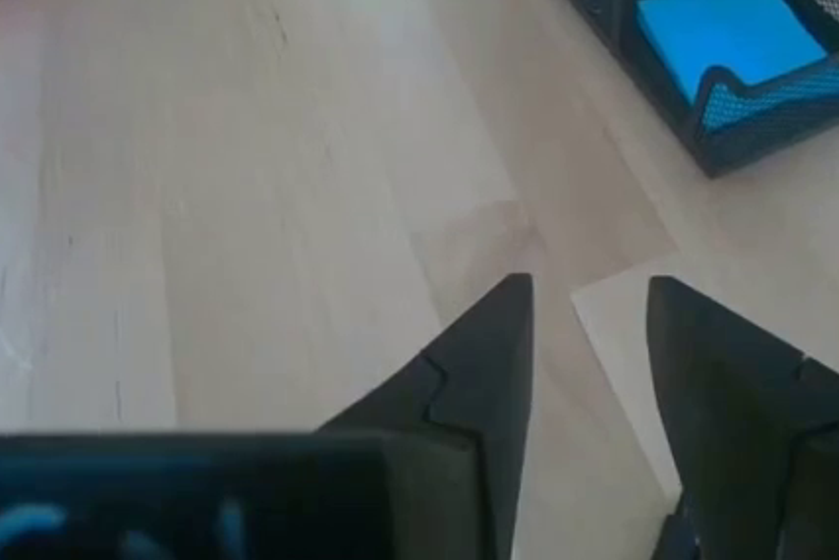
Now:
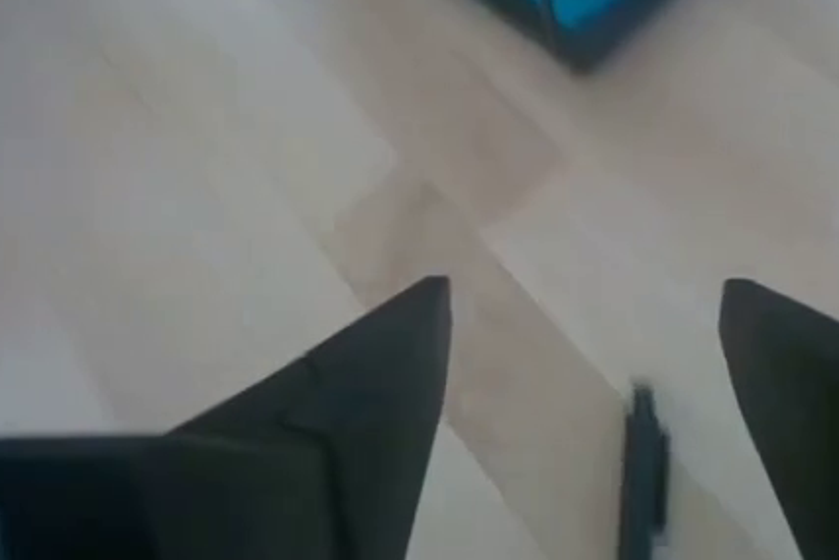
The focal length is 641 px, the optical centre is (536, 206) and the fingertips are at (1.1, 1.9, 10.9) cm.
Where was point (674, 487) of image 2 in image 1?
out of view
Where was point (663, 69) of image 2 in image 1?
[786, 196]
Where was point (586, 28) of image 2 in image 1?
[727, 135]
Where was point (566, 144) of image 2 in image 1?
[676, 232]
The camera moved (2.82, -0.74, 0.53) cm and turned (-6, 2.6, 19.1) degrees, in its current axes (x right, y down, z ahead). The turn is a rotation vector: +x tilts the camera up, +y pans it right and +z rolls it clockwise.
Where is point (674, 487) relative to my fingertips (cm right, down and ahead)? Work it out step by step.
Match in image 1: out of view, so can't triangulate
Depth ≈ 19.1 cm
Right of the camera = (x − centre x) × depth ÷ focal length = (674 − 536) × 19.1 ÷ 641 = 4.1 cm
Down from the camera = (y − centre y) × depth ÷ focal length = (487 − 206) × 19.1 ÷ 641 = 8.4 cm
From the fingertips = (right, down, depth) − fingertips = (4.1, 8.4, 19.1) − (1.1, 1.9, 10.9) = (3.0, 6.5, 8.2) cm
Is that point where the fingertips would close? no
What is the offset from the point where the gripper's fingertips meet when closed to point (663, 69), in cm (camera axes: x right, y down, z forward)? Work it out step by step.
Match in image 1: (786, 196)
Lens distortion: small
Without the rotation = (786, 196) rotated by (6, -2.6, -19.1) degrees = (729, 54)
Disparity in x = 729 − 663 = 66 px
Pixels from centre = 729 − 536 = 193 px
Depth = (focal length × move right − pixels from centre × move ahead) ÷ disparity = (641 × 2.82 − 193 × 0.53) ÷ 66 = (1807.62 − 102.29) ÷ 66 = 1705.33 ÷ 66 = 25.8 cm
Right of the camera = (x − centre x) × depth ÷ focal length = (663 − 536) × 25.8 ÷ 641 = 5.1 cm
Down from the camera = (y − centre y) × depth ÷ focal length = (69 − 206) × 25.8 ÷ 641 = -5.5 cm
From the fingertips = (right, down, depth) − fingertips = (5.1, -5.5, 25.8) − (1.1, 1.9, 10.9) = (4.0, -7.4, 14.9) cm
Is that point where the fingertips would close? no
